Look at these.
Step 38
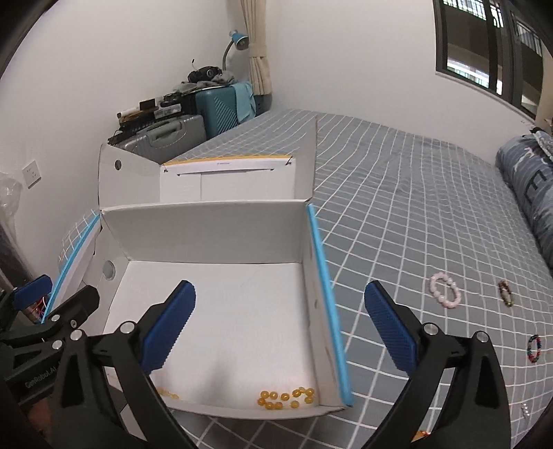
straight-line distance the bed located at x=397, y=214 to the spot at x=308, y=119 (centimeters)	77.9
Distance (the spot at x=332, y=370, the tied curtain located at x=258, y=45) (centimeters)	139.5
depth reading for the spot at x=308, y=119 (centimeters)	101.7
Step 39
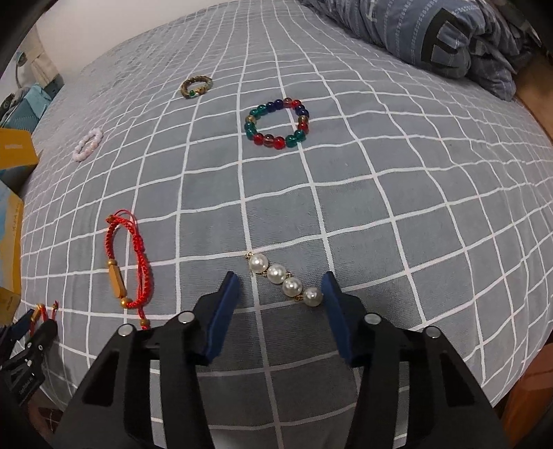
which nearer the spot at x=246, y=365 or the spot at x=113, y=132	spot at x=246, y=365
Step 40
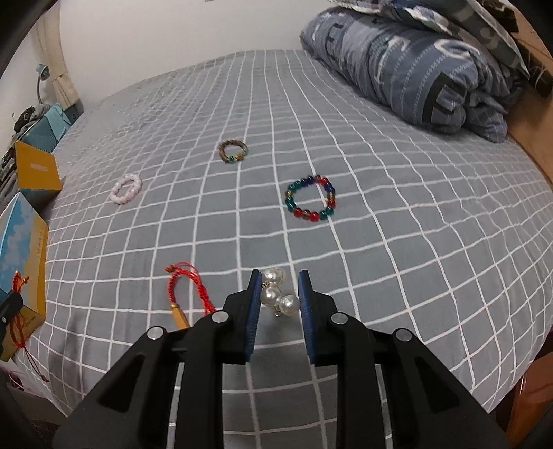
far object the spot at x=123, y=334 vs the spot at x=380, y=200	spot at x=380, y=200
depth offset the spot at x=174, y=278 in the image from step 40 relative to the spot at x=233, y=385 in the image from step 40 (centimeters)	6.0
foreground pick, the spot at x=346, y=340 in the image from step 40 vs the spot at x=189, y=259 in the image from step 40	spot at x=346, y=340 in the image from step 40
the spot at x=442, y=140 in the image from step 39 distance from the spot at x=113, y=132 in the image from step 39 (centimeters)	40.5
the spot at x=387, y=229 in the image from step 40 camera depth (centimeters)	20.6
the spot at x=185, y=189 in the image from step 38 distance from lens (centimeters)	47.4
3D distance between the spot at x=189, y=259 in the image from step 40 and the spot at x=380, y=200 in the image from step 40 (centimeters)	22.1
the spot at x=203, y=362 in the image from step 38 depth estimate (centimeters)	21.1
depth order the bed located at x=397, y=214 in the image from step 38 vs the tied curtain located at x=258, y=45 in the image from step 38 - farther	tied curtain
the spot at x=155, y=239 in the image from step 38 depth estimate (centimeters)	29.4
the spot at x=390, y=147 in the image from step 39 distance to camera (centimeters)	15.4
